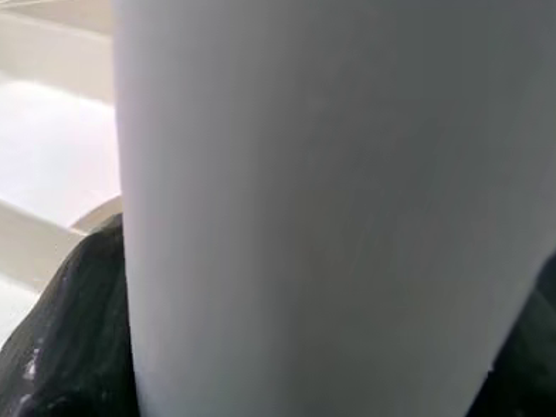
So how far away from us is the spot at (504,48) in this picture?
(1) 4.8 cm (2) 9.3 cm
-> (1) 4.8 cm
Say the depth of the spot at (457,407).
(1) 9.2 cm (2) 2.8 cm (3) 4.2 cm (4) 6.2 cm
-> (4) 6.2 cm
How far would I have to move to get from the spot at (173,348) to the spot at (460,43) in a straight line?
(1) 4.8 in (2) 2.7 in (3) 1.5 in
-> (3) 1.5 in
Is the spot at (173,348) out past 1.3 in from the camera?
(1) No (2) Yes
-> (2) Yes
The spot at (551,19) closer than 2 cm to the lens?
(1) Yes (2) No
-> (2) No
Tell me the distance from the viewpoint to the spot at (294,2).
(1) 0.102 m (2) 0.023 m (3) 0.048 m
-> (3) 0.048 m
